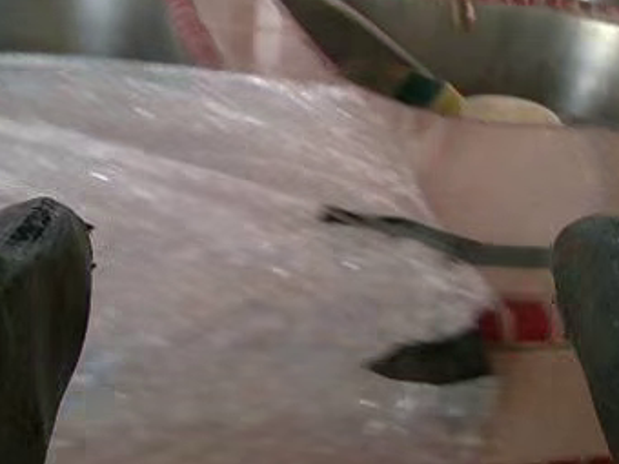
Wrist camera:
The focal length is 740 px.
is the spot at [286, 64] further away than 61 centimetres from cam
no
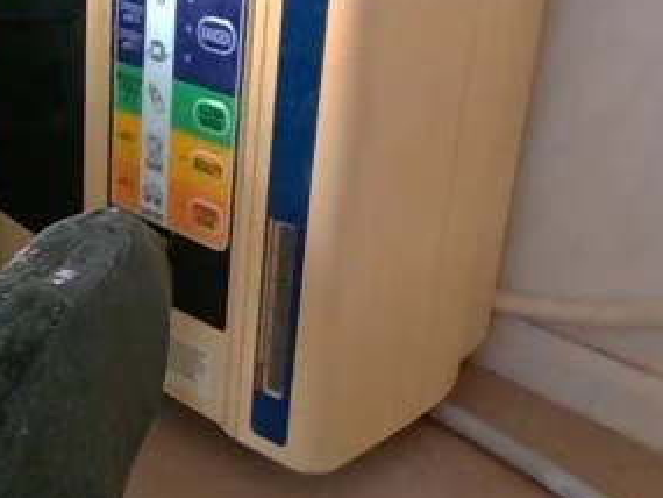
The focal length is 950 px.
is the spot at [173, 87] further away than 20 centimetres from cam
yes
